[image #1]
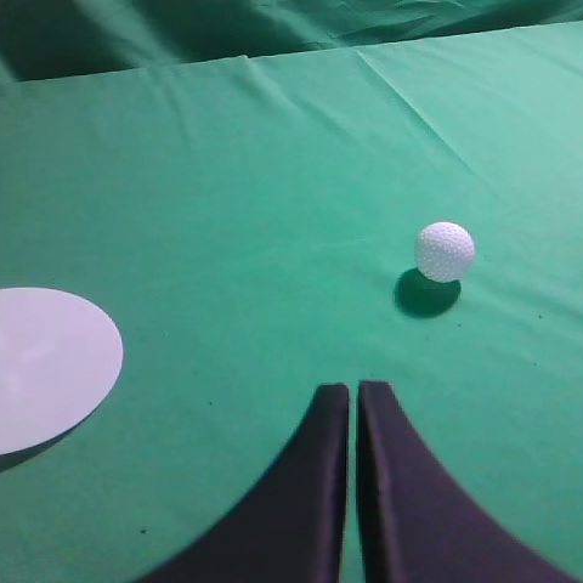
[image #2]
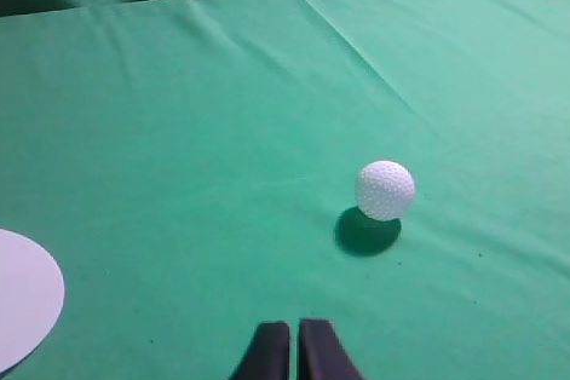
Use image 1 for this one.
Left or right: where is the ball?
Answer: right
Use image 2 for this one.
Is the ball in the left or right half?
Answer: right
